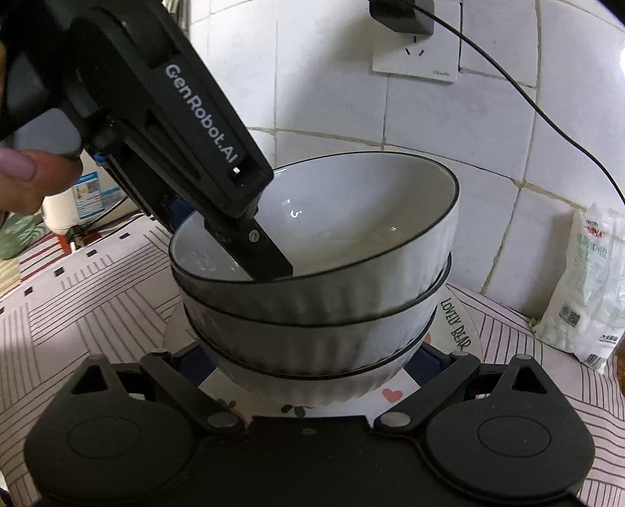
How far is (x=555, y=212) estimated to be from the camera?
0.198 metres

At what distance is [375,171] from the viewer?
0.139 m

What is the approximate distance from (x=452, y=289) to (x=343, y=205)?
194 mm

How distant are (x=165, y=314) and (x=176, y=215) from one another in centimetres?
12.8

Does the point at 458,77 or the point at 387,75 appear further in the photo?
the point at 387,75

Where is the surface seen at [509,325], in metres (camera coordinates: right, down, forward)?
(0.201, 0.056, 0.239)

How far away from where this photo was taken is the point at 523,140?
0.628 feet

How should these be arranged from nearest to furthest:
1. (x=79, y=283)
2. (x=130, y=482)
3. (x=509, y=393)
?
(x=130, y=482) → (x=509, y=393) → (x=79, y=283)

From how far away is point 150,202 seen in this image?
0.461ft

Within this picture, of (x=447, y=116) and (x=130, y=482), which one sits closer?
(x=130, y=482)

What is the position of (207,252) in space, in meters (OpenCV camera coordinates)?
(-0.044, -0.008, 0.121)

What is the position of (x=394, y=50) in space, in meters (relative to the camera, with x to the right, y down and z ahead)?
(0.085, -0.216, 0.217)

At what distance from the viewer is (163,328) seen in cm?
22.7

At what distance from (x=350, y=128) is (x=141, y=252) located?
292 millimetres

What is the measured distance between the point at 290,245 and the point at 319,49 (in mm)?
266

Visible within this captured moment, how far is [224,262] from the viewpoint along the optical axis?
5.01 inches

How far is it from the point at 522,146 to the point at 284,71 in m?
0.287

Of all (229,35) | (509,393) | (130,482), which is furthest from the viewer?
(229,35)

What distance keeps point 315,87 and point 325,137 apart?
0.065 m

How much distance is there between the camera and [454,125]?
22.8 cm

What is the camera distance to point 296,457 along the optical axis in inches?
1.86

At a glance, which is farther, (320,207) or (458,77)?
(458,77)

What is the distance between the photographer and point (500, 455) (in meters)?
0.039
